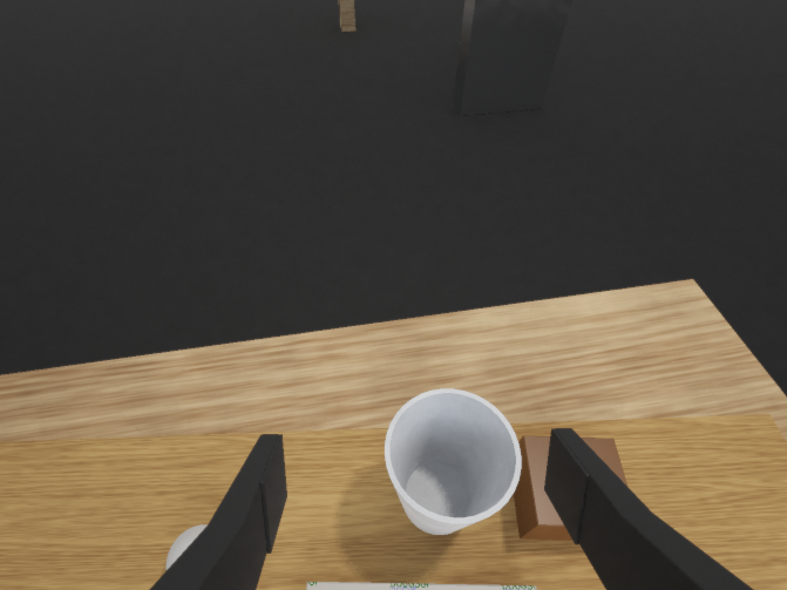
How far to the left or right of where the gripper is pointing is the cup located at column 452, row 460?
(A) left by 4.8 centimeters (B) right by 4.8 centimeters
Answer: B
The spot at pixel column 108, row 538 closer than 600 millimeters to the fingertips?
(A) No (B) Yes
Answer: B
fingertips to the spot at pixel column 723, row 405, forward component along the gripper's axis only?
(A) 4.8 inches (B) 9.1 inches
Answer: B
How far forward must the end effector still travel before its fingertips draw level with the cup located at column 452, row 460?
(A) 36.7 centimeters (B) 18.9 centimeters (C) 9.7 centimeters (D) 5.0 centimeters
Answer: B
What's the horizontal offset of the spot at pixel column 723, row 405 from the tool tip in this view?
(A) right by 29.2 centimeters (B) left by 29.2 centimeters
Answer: A
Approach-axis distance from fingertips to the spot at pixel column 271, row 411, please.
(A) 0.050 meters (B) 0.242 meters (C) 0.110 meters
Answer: B
